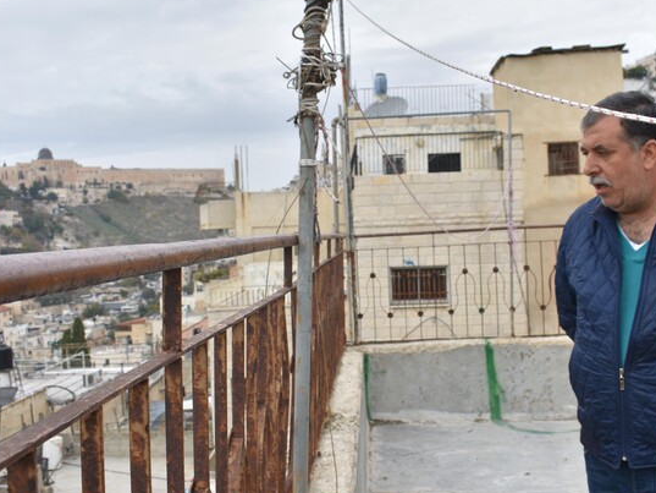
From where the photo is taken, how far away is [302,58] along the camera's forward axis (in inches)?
88.1

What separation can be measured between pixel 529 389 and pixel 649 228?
4.37 metres

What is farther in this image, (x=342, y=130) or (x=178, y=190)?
(x=178, y=190)

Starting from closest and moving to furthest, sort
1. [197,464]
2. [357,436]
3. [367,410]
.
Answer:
[197,464]
[357,436]
[367,410]

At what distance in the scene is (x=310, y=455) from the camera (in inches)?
124

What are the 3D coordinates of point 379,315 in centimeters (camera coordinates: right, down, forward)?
(104, 139, 1577)

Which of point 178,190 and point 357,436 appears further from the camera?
point 178,190

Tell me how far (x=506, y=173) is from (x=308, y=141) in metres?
15.3

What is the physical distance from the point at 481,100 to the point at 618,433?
19366 millimetres

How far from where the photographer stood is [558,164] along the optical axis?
1789 centimetres

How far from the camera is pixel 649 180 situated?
2.21m

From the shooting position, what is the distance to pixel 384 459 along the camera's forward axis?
5.41 metres

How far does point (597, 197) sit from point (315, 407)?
65.1 inches

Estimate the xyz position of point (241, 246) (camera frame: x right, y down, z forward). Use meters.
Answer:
(-0.21, 0.00, 1.93)

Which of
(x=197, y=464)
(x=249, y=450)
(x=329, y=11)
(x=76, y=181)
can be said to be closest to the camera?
(x=197, y=464)

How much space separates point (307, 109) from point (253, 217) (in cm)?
2163

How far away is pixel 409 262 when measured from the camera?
16719 millimetres

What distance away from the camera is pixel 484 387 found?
6399 millimetres

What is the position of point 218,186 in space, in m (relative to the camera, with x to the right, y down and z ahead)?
(-5.81, -3.17, 41.55)

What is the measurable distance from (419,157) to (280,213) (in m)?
4.09

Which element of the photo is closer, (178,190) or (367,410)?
(367,410)

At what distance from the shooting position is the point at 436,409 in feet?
21.0

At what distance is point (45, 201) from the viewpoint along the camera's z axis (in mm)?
32196
